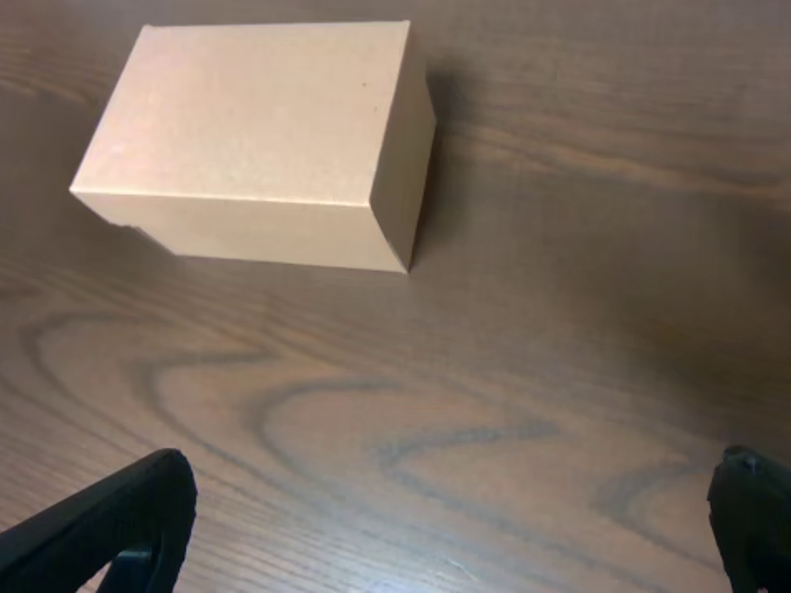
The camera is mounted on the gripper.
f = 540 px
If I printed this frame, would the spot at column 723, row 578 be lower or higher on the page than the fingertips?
lower
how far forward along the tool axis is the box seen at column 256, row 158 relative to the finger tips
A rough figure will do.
approx. 24 centimetres
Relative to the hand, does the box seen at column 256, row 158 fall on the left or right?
left
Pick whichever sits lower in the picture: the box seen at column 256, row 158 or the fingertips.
the fingertips
